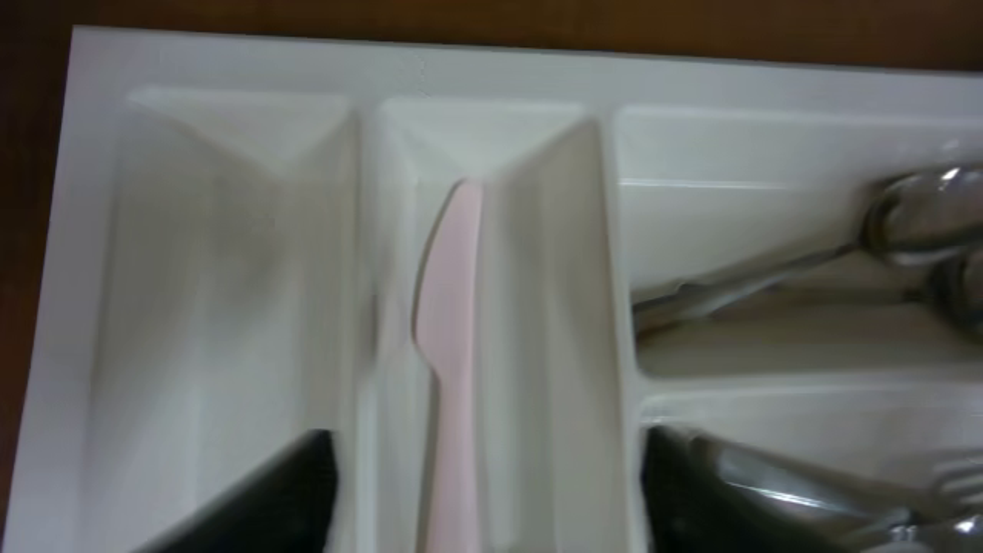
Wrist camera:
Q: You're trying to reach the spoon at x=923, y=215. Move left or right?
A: right
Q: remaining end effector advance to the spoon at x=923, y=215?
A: approximately 13.9 cm
